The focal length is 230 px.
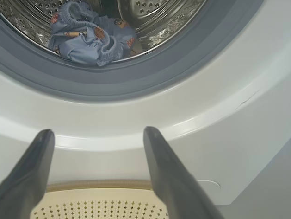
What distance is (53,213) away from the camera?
32.7 cm

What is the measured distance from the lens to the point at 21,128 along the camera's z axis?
24.9 centimetres

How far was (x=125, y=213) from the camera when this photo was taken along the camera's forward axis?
13.57 inches

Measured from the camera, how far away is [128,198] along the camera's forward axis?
327mm

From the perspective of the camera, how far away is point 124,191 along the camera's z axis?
0.316m

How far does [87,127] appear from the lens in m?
0.271

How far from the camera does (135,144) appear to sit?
0.927 ft

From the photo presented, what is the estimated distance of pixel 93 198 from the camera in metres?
0.319

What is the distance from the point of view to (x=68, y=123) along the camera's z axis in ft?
0.863
